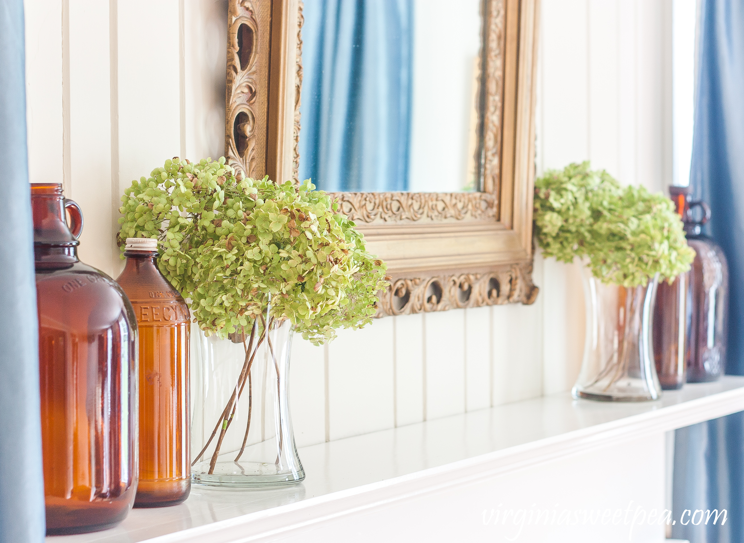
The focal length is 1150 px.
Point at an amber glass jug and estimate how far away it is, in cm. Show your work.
Pixel: (81, 376)
Opposite edges: (57, 183), (99, 528)
Apparent size = sqrt((99 - 57)**2 + (528 - 183)**2) = 348 px
Real size ~ 26.4 cm
Depth = focal length * real size / apparent size = 1150 * 26.4 / 348 = 87.2 cm
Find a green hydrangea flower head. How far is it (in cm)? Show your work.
Pixel: (254, 248)
Opposite edges: (123, 197), (375, 300)
Apparent size = sqrt((375 - 123)**2 + (300 - 197)**2) = 272 px
Real size ~ 22.9 cm
Depth = focal length * real size / apparent size = 1150 * 22.9 / 272 = 96.8 cm
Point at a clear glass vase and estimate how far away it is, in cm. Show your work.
Pixel: (243, 408)
Opposite edges: (242, 486), (246, 327)
Apparent size = sqrt((246 - 242)**2 + (486 - 327)**2) = 159 px
Real size ~ 13.9 cm
Depth = focal length * real size / apparent size = 1150 * 13.9 / 159 = 100.5 cm
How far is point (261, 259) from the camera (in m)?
0.94
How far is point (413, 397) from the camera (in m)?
1.30
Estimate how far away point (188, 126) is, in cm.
107.4
